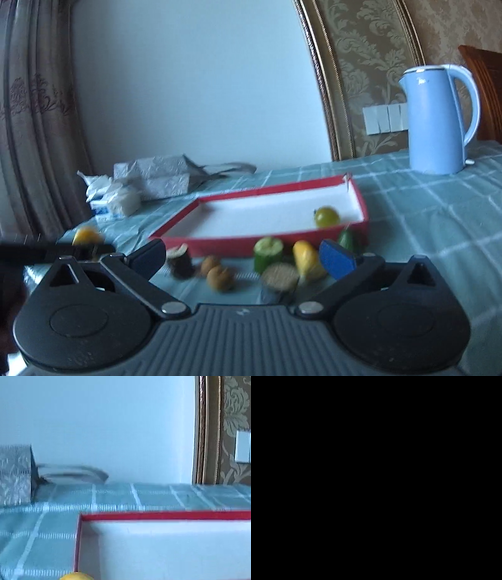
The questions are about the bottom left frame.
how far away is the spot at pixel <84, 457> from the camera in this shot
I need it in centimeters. 83.4 cm
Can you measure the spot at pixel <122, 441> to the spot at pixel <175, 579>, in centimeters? 56.6 cm
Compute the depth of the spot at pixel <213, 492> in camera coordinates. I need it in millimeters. 678 mm
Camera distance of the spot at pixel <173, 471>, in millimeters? 868 mm
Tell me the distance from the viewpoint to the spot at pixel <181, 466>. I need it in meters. 0.858 m
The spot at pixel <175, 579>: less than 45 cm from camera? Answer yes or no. Yes
